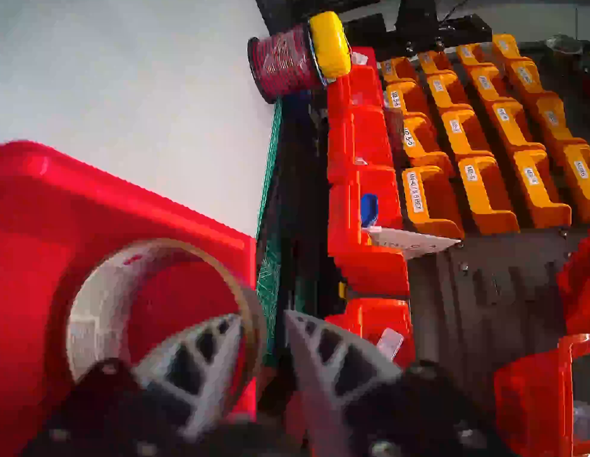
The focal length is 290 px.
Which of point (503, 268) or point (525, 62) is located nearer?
point (503, 268)

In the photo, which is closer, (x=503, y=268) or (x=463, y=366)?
(x=463, y=366)

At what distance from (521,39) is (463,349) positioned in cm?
92.8

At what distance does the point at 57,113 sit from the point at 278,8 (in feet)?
1.654

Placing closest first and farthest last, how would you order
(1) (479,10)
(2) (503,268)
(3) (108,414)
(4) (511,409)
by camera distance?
(3) (108,414) → (4) (511,409) → (2) (503,268) → (1) (479,10)

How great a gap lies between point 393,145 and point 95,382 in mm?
440

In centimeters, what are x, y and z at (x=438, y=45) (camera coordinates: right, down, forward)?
(24.6, -30.8, 46.3)

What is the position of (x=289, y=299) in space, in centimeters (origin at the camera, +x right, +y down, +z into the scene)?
(-0.7, 9.1, 37.1)

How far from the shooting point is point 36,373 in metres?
0.101

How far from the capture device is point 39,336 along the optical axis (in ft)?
0.346

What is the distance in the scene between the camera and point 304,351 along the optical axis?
0.095 metres

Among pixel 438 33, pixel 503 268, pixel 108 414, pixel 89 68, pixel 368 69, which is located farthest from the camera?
pixel 438 33

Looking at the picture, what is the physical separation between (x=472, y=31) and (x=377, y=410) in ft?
2.022

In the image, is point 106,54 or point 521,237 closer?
point 106,54

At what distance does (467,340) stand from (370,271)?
0.583 ft

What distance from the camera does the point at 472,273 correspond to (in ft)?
1.307

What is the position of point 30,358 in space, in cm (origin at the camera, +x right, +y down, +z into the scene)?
(-11.4, 5.7, 10.0)

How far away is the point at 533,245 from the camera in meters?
0.382

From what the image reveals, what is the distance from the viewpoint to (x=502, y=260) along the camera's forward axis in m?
0.391

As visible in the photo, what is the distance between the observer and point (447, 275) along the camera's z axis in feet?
1.347

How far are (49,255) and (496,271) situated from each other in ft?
1.568

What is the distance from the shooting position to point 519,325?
34.3cm

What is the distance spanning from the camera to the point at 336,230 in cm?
30.2
